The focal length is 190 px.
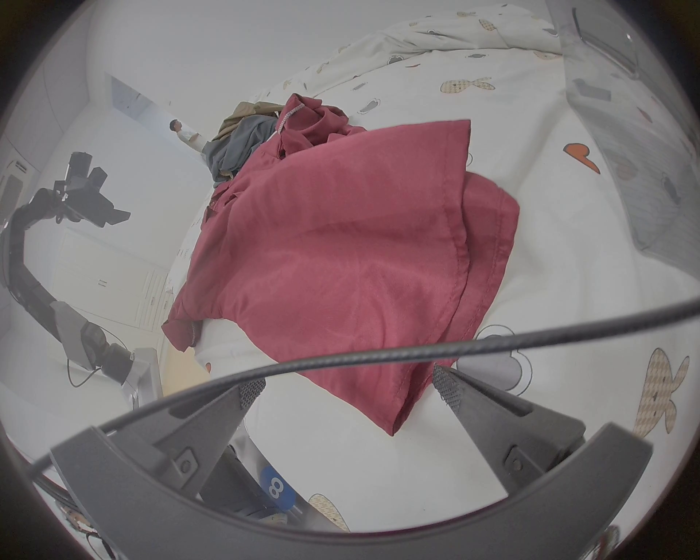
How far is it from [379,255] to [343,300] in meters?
0.040

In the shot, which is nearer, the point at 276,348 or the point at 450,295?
the point at 450,295

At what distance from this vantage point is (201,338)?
29.9 centimetres

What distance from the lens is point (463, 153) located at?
66 mm

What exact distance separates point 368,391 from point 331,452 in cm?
6.9

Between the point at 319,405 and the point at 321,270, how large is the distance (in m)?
0.108

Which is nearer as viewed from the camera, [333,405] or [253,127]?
[333,405]

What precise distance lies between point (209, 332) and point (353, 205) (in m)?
0.329

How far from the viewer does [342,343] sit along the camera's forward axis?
12.4cm

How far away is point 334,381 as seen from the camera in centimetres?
12.1

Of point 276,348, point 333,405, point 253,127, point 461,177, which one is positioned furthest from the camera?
point 253,127

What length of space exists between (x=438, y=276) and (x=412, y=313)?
25 mm

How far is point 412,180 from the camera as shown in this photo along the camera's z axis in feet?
0.266

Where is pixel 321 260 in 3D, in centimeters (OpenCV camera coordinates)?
(-2.4, -1.7, 15.5)

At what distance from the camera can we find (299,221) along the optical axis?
156 millimetres

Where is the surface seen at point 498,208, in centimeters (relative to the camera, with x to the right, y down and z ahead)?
(6.2, -3.0, 6.3)

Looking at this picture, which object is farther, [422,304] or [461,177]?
[422,304]

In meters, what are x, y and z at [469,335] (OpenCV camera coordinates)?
(0.069, 0.031, 0.096)

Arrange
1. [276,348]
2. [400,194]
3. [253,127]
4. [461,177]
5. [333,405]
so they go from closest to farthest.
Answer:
1. [461,177]
2. [400,194]
3. [333,405]
4. [276,348]
5. [253,127]

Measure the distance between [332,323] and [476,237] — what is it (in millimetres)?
104

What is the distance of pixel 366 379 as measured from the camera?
0.107 m

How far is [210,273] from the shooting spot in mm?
275

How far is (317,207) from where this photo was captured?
0.438ft
